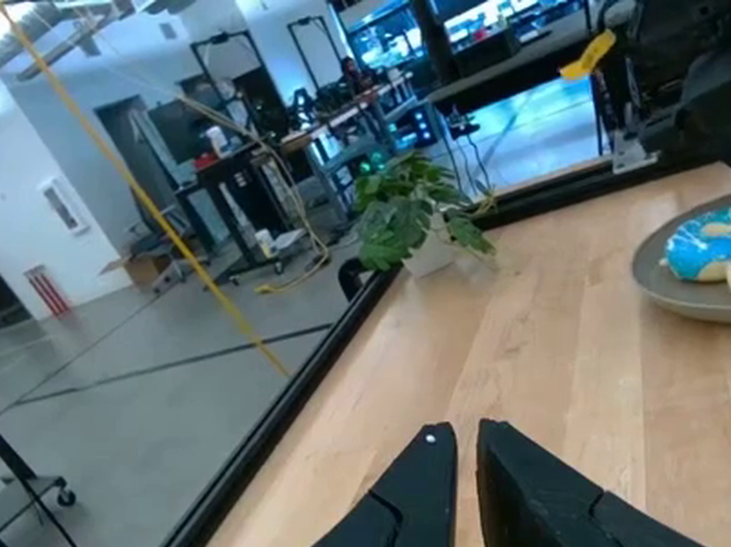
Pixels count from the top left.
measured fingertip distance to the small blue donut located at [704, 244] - 38 cm
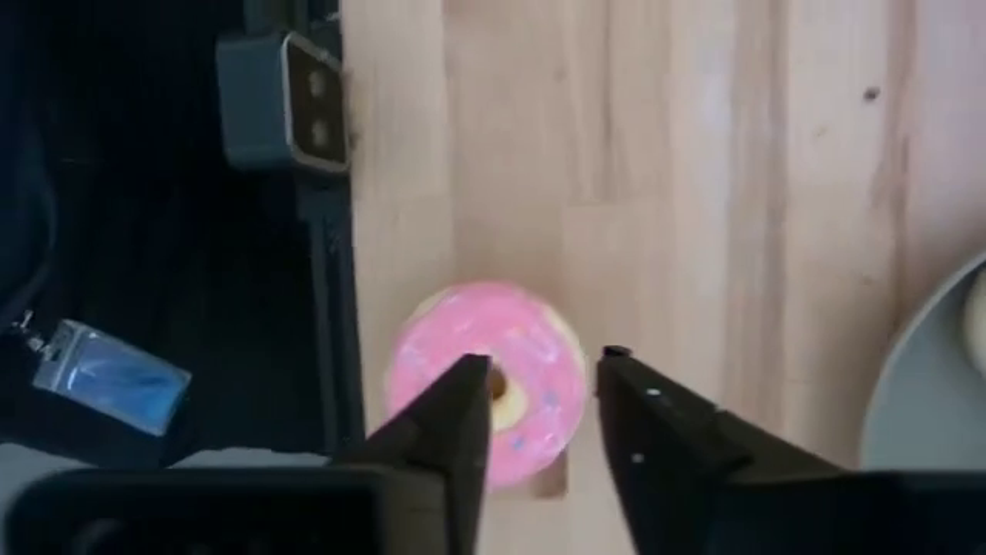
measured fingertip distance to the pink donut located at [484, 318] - 8 cm
